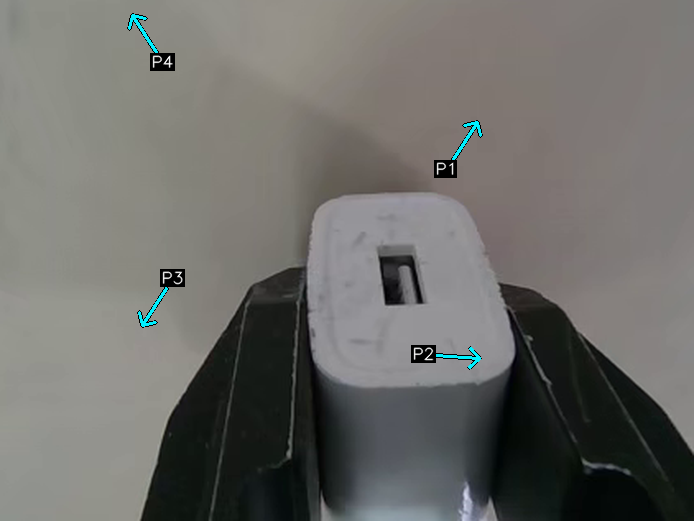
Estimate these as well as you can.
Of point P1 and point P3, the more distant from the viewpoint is point P3.
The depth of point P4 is 85 mm.
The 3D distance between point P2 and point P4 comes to 63 mm.
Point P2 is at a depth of 70 mm.
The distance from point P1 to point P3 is 68 mm.
